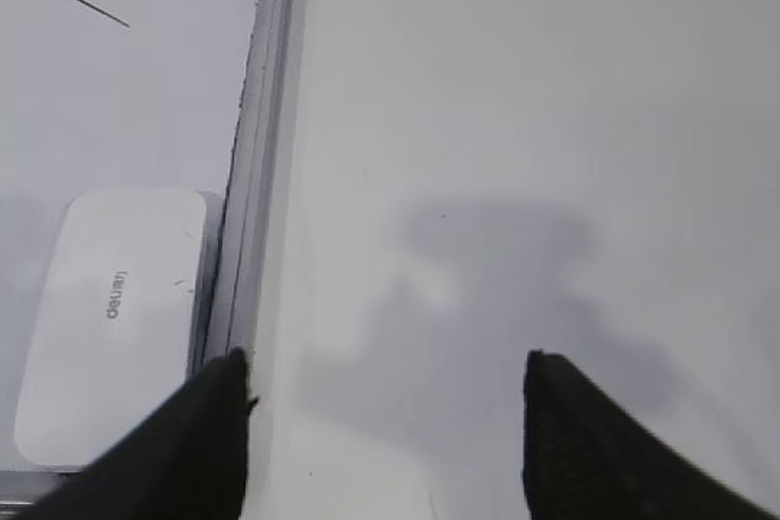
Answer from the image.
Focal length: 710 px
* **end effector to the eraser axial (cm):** 15
